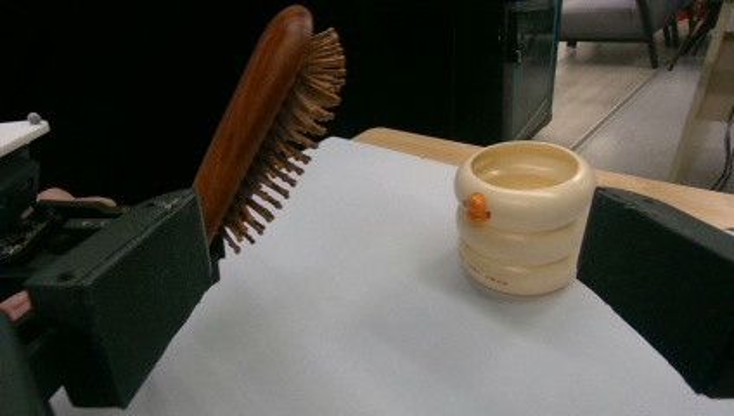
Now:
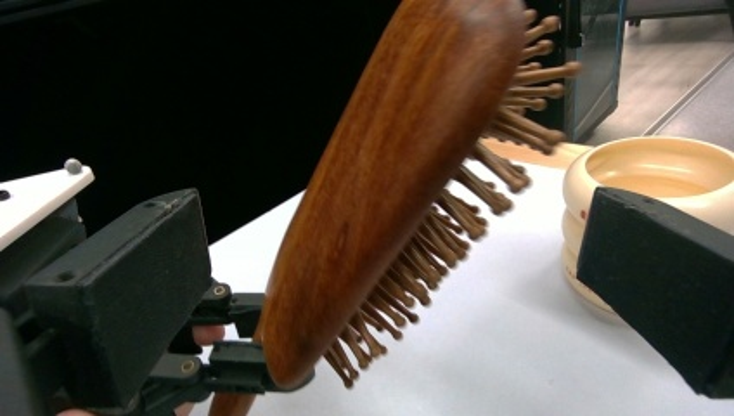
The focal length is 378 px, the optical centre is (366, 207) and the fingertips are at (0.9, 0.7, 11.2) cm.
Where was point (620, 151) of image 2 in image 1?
[504, 153]
